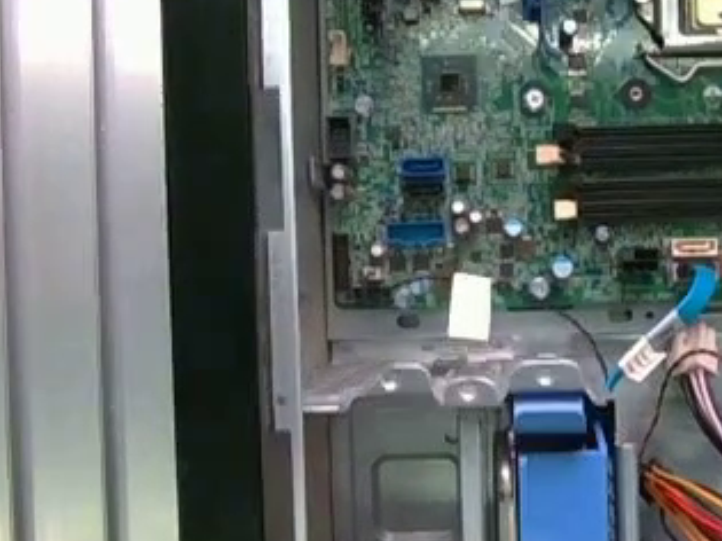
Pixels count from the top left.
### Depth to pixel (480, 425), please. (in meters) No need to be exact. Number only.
0.22

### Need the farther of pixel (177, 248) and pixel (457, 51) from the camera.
pixel (457, 51)

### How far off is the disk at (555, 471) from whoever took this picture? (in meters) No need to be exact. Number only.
0.21

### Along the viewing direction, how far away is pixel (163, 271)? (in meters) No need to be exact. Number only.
0.39

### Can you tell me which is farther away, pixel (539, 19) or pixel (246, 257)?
pixel (539, 19)

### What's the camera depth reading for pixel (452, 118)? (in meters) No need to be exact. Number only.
0.36

